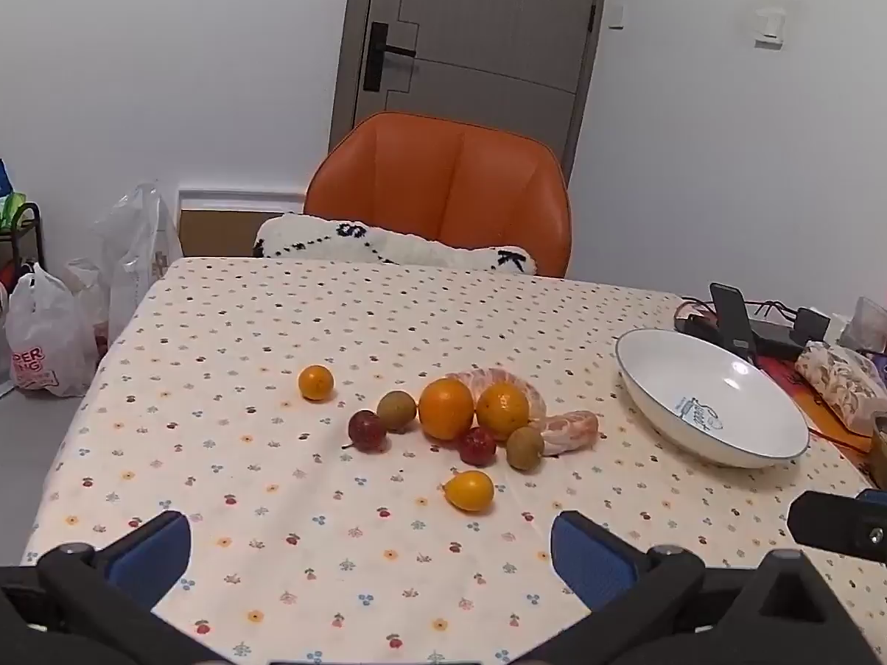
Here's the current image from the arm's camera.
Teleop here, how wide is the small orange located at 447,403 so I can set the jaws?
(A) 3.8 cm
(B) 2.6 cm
(A)
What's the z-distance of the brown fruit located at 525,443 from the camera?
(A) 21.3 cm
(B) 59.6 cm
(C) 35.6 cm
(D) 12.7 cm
(C)
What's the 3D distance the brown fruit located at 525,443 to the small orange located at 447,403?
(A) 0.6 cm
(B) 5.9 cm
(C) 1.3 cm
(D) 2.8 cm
(B)
